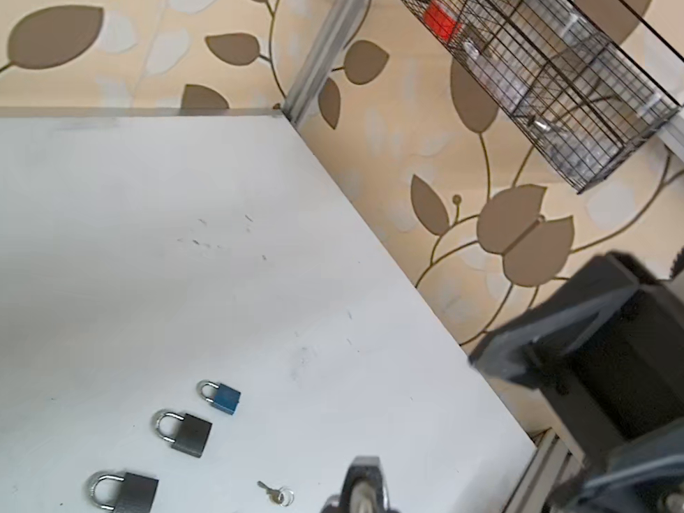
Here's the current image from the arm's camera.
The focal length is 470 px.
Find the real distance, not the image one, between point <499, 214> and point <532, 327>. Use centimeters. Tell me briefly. Going straight from point <499, 214> to point <532, 327> covers 61.4 cm.
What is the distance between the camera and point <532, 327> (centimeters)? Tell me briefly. Relative to the camera, point <532, 327> sits at a depth of 16.7 cm.
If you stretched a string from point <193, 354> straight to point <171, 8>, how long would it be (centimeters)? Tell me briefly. The actual distance between point <193, 354> and point <171, 8> is close to 43.4 cm.
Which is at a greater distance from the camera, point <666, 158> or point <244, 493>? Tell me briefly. For point <666, 158> versus point <244, 493>, the deeper object is point <666, 158>.
